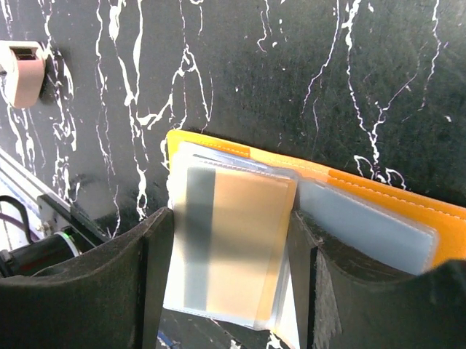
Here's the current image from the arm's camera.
Which side is the grey-blue card at pixel (368, 225) on compared to the small pink block at pixel (20, 69) in the image, right or left?
Right

Which direction in the image, down or up, should the grey-blue card at pixel (368, 225) be moved toward the small pink block at pixel (20, 69)?
Up

Does moving the small pink block at pixel (20, 69) to where the grey-blue card at pixel (368, 225) is mean moving it farther from the camera or closer to the camera?
Closer

